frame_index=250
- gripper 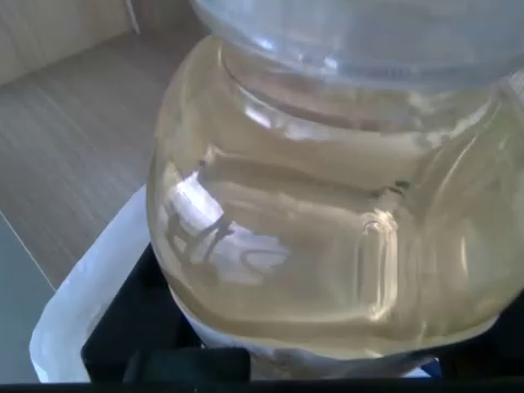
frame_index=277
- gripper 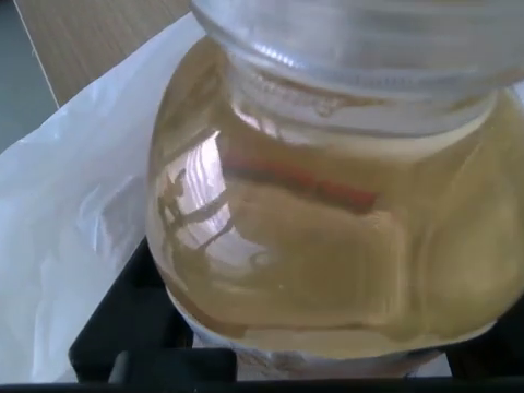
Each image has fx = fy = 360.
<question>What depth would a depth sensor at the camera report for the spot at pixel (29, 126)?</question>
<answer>Roughly 126.0 centimetres.</answer>
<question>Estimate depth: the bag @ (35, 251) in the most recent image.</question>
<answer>Close to 17.1 centimetres.</answer>
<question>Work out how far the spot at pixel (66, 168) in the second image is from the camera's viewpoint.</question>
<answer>Looks like 18.1 centimetres.</answer>
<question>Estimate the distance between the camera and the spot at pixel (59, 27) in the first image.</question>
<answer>Roughly 56.3 centimetres.</answer>
